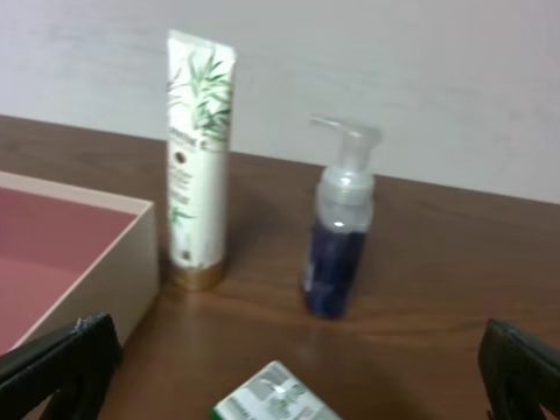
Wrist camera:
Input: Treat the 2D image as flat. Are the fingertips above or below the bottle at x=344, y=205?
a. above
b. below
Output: b.
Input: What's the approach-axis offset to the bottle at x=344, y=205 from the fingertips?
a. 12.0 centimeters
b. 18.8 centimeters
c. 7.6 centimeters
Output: b.
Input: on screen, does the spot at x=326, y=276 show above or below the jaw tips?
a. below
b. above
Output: b.
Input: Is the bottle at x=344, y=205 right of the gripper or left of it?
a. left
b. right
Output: b.
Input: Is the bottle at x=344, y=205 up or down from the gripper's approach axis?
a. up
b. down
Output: b.
